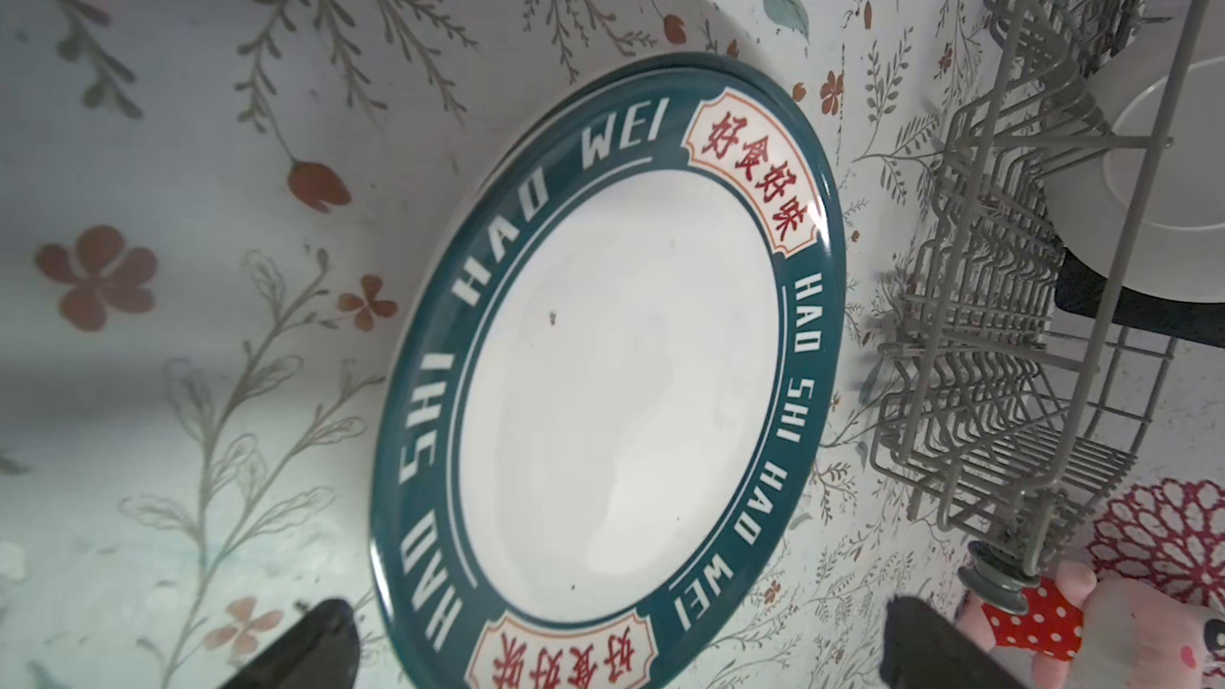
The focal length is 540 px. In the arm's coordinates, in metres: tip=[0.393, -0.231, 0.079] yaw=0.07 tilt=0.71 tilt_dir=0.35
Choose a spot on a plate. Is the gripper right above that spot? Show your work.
Plate: at (611, 384)
Spot straight below the gripper: (494, 480)
Error right in the image ~ 0.038 m
Error up in the image ~ 0.013 m
Image right, in the arm's axes = (cos(yaw), sin(yaw)) = (cos(0.07), sin(0.07)) = (0.998, 0.070)
Image up, in the arm's axes = (-sin(yaw), cos(yaw)) = (-0.070, 0.998)
Move = error right * image right + error up * image up = 0.038 * (0.998, 0.070) + 0.013 * (-0.070, 0.998) = (0.037, 0.016) m
New position = tip + move = (0.393, -0.231) + (0.037, 0.016) = (0.430, -0.215) m
Distance to move = sqrt(0.037**2 + 0.016**2) = 0.040 m
Lined up (within 0.02 m)? 0.040 >= 0.02, so no
